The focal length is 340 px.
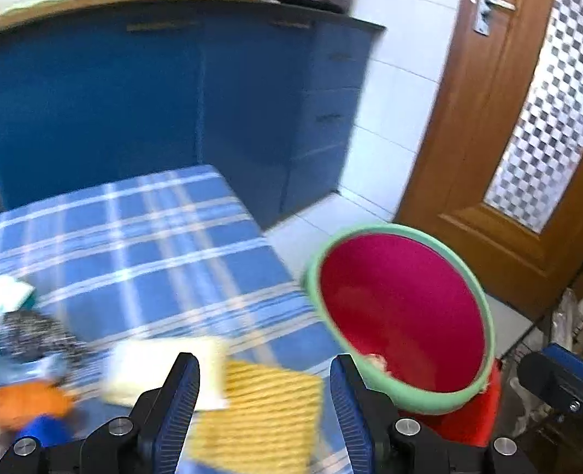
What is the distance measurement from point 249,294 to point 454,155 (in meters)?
1.00

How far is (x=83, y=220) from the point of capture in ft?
1.10

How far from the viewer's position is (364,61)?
1146mm

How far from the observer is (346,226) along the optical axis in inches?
54.00

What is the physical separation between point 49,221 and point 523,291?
1417mm

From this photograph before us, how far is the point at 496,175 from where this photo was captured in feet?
3.23

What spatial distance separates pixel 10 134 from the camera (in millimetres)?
397

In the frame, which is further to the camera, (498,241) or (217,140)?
(498,241)

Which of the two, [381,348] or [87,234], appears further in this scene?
[381,348]

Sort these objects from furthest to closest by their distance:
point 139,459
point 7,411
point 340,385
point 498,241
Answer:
1. point 498,241
2. point 7,411
3. point 340,385
4. point 139,459

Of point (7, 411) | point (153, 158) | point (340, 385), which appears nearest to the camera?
point (340, 385)

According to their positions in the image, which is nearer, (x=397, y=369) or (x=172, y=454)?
(x=172, y=454)

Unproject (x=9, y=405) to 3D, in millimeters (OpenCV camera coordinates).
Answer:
(-164, 94, 126)

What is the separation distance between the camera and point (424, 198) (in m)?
1.17

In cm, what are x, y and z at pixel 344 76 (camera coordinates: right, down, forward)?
(19.5, -57.5, 110.3)

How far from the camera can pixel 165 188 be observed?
410 mm

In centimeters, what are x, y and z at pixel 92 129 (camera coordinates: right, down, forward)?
(-36.6, -21.2, 53.3)

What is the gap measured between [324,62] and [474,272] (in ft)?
3.04

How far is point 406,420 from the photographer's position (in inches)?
2.95

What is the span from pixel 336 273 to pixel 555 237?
39.76 inches

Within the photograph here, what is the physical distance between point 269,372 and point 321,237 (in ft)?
3.56

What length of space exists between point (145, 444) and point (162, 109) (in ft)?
2.29

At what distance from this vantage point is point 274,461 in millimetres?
167
